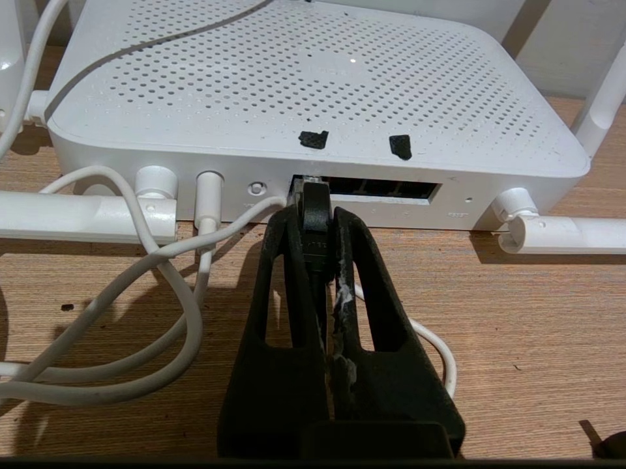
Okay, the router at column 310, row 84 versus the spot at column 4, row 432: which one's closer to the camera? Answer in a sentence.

The nearer to the camera, of the router at column 310, row 84 and the spot at column 4, row 432, is the spot at column 4, row 432.

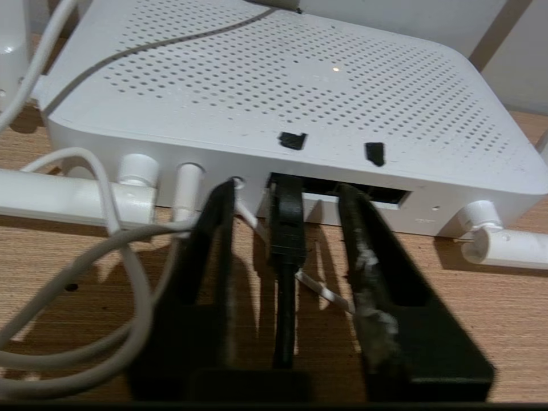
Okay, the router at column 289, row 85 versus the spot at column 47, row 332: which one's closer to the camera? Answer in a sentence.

The nearer to the camera, of the router at column 289, row 85 and the spot at column 47, row 332, is the spot at column 47, row 332.

